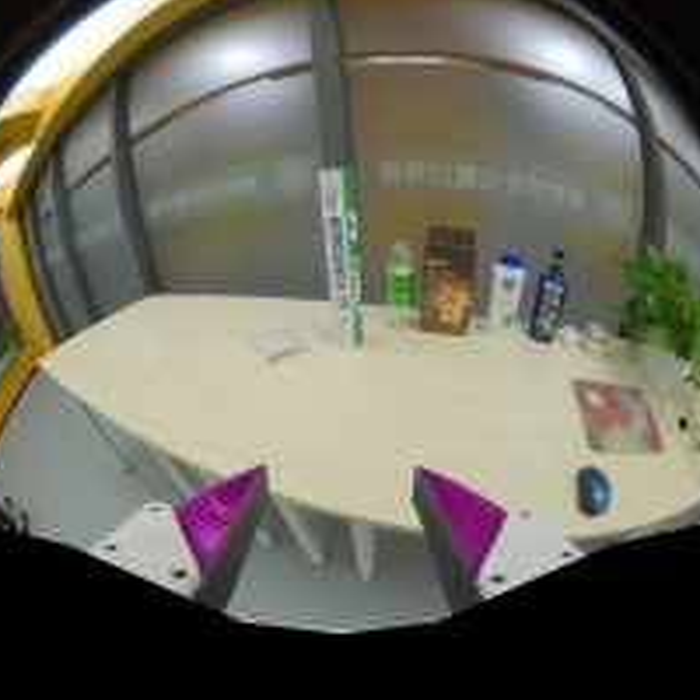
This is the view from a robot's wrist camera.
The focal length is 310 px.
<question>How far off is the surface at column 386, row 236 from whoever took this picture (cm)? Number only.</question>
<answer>83.4</answer>
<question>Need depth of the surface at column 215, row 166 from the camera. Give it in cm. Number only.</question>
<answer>81.8</answer>
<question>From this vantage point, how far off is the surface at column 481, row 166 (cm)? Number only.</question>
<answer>63.8</answer>
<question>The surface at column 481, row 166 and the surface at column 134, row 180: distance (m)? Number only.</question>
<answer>1.317</answer>
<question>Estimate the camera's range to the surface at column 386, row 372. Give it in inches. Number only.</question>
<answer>24.2</answer>
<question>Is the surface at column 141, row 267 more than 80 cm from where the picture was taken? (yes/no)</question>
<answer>yes</answer>
